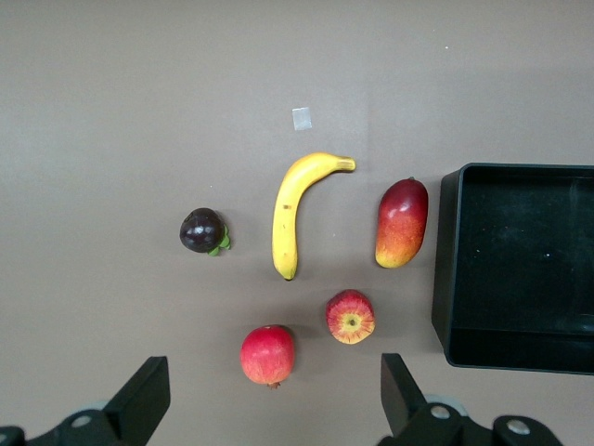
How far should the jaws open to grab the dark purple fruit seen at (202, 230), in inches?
2.4

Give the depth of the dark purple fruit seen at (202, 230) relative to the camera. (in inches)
18.8

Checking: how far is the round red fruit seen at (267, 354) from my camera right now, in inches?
18.9

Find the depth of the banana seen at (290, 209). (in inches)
19.0

